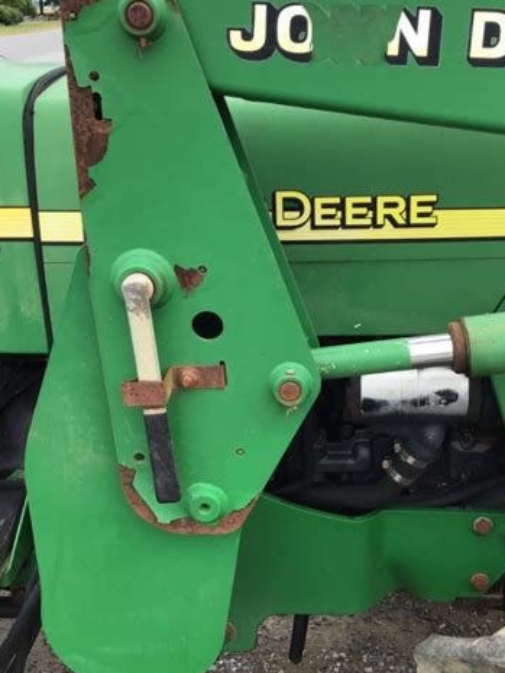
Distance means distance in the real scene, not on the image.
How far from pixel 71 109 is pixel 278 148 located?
0.42 metres

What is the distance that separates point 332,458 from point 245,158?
2.28ft

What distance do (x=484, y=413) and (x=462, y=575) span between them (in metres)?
0.38

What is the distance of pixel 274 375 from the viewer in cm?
135

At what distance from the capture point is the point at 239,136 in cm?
149

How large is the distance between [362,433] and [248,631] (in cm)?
51

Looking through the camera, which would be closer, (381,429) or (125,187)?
(125,187)

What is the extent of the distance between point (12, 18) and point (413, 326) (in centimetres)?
4405

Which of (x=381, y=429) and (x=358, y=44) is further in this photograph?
(x=381, y=429)

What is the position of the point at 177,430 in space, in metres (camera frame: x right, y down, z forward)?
(-0.13, 0.16, 1.39)

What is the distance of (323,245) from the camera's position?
5.17 feet

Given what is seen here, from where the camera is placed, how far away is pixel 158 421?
135cm

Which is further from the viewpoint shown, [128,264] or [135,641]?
[135,641]

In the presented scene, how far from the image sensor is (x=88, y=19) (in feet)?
3.97

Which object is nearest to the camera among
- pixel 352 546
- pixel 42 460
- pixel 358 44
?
pixel 358 44

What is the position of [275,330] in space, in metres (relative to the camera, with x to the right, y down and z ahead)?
(0.04, -0.01, 1.34)

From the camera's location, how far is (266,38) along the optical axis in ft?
4.08

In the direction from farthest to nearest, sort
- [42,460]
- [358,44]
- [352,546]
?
[352,546]
[42,460]
[358,44]

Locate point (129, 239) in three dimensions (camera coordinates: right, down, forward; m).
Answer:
(-0.19, -0.15, 1.31)

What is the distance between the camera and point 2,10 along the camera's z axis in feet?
134

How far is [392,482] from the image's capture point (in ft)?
5.81

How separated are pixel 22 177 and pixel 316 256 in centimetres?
58

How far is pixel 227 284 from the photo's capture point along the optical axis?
4.35 feet
